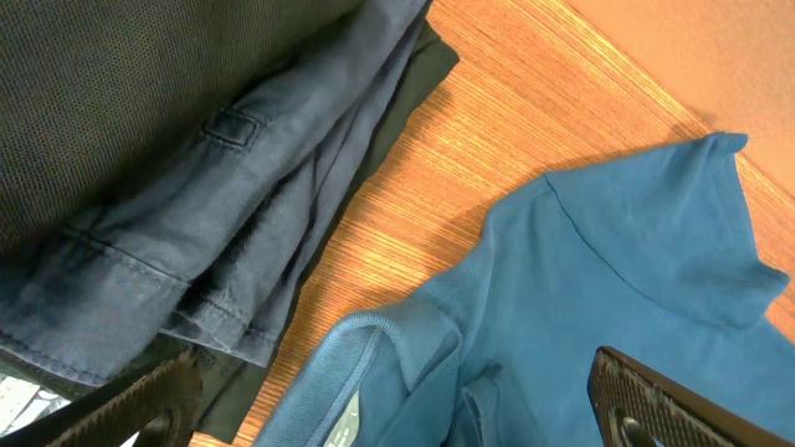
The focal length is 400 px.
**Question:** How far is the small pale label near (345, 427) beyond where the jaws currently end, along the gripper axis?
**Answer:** Close to 8.6 centimeters.

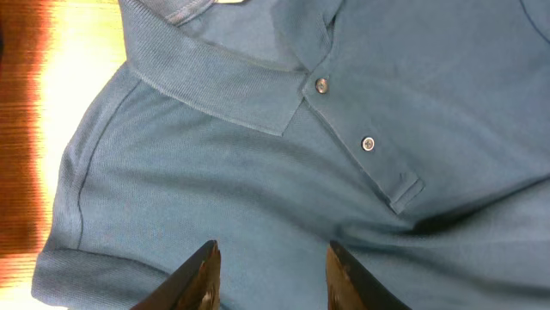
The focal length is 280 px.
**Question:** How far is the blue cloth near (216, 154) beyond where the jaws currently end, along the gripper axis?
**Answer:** Close to 12.2 centimeters.

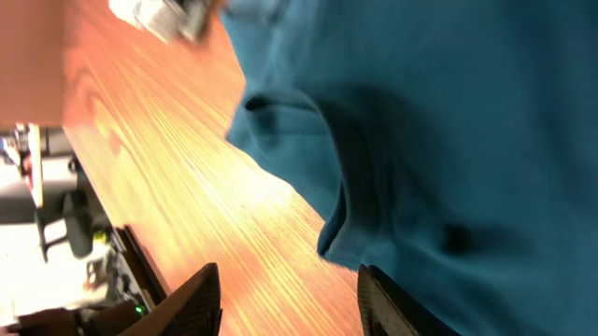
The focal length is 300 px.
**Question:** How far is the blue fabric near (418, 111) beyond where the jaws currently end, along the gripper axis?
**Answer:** Close to 7.9 centimeters.

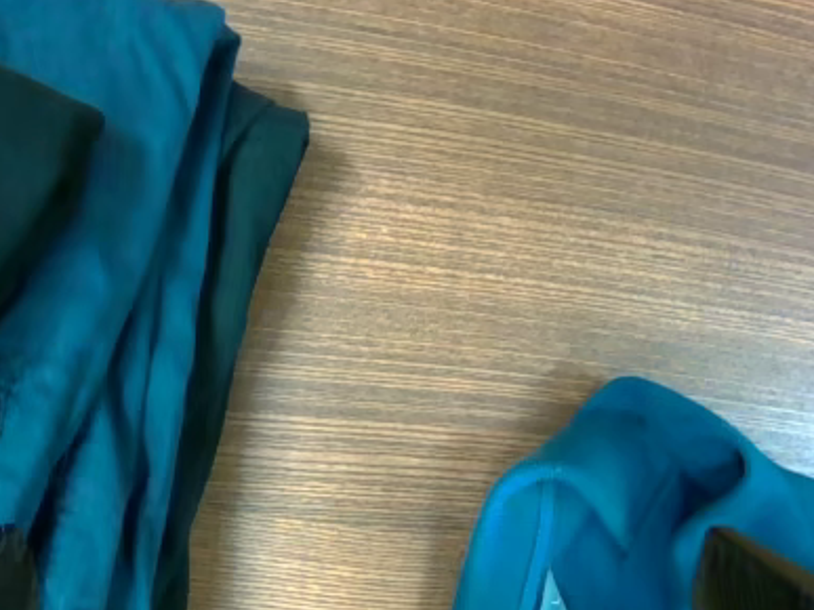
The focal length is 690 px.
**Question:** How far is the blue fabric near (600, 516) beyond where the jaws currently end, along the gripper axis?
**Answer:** Close to 12.5 centimeters.

